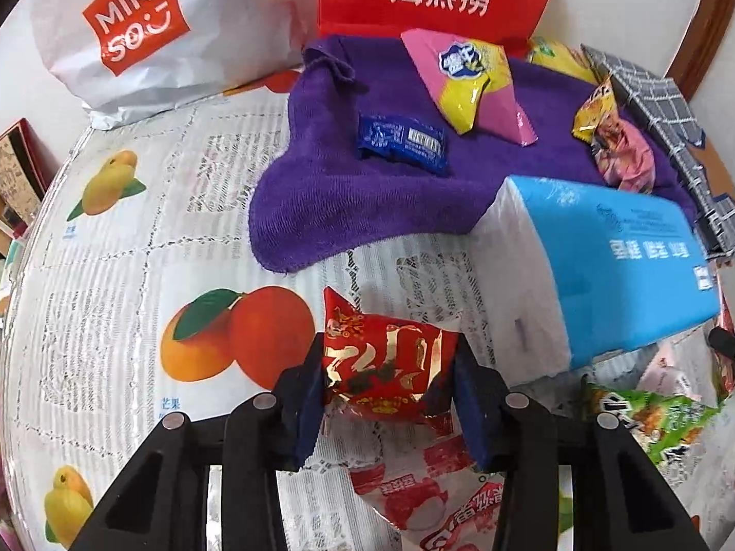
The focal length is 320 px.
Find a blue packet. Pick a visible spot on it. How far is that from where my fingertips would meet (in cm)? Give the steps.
Where the fingertips would meet: pixel (389, 342), depth: about 13.1 cm
Blue packet: pixel (401, 143), depth: about 18.3 cm
Forward = object depth - fingertip depth = 18.3 - 13.1 = 5.2 cm
Right of the fingertips: about 0.7 cm
Down from the fingertips: about -10.6 cm
Total distance = sqrt(forward^2 + right^2 + down^2) = sqrt(5.2^2 + 0.7^2 + (-10.6)^2) = 11.8 cm
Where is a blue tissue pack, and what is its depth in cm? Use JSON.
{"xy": [626, 264], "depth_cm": 10.9}
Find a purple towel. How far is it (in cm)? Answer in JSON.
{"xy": [334, 192], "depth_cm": 14.0}
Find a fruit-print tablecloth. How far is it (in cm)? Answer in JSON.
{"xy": [139, 264], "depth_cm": 14.3}
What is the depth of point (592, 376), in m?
0.143
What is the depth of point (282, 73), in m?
0.258
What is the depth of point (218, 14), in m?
0.163
